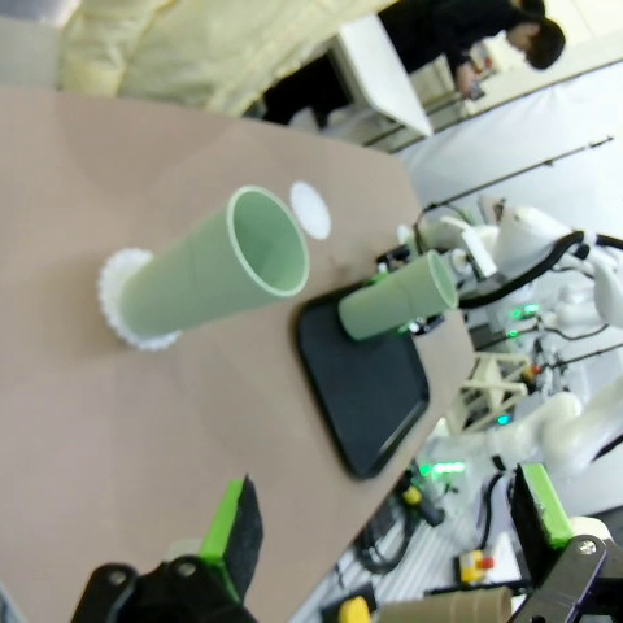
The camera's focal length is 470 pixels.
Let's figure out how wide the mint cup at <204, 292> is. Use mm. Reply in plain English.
Around 72 millimeters, I'd say.
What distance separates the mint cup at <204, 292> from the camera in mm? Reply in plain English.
It's 339 millimeters away.
